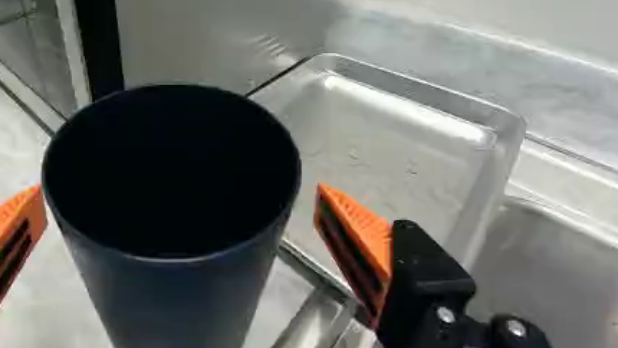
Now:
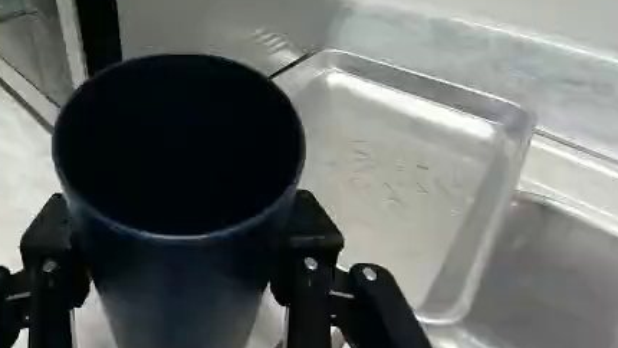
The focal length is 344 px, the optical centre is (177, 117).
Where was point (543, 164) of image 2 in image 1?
[533, 169]
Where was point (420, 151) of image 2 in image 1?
[412, 156]
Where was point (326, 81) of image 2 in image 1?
[324, 84]
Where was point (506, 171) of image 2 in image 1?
[496, 176]
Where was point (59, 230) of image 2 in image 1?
moved
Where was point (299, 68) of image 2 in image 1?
[298, 71]
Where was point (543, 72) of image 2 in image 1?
[535, 78]
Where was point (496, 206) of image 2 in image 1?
[485, 210]
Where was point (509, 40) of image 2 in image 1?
[502, 46]
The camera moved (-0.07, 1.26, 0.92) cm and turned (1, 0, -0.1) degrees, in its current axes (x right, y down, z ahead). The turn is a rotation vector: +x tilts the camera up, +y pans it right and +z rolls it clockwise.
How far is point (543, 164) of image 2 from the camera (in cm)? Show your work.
Match in image 1: (533, 169)
Lens distortion: too large to triangulate
Depth ≈ 32.9 cm
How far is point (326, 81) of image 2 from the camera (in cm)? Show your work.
Match in image 1: (324, 84)
Lens distortion: small
Corrected for the turn = (324, 84) rotated by (-1, 0, 0.1) degrees = (324, 90)
Parallax in y = 90 - 81 = 9 px, too small to triangulate
Depth ≈ 45.9 cm
